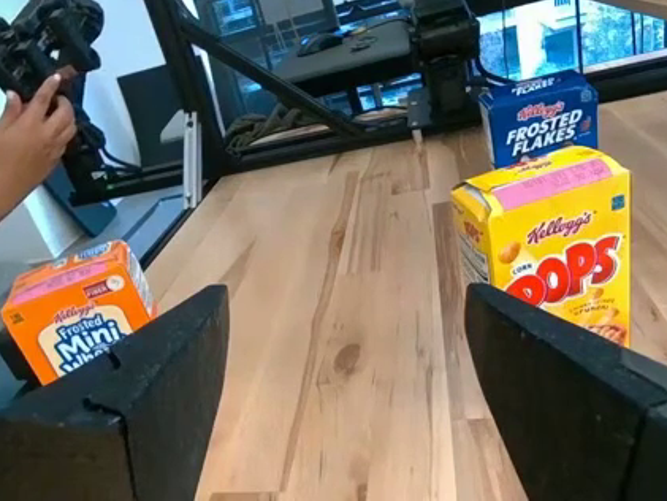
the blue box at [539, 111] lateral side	right
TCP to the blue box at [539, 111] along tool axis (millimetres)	277
